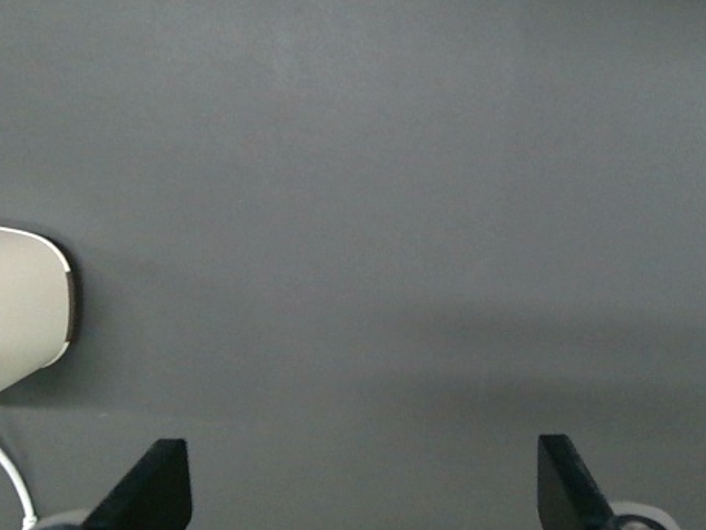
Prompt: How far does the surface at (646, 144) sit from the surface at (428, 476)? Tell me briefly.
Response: Around 39.2 cm.

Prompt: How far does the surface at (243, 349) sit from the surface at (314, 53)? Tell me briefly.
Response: Around 29.3 cm.

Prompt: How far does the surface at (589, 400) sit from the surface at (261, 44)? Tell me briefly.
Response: Around 46.7 cm.

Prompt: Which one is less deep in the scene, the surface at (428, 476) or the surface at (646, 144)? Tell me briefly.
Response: The surface at (646, 144), I think.

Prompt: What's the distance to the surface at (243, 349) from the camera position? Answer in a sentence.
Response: It's about 60.7 cm away.

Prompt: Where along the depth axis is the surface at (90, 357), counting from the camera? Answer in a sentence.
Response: It's roughly 62.2 cm from the lens.

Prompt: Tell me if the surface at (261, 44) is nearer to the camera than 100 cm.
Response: Yep.

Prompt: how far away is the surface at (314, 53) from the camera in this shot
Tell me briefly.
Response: About 54.5 cm from the camera.

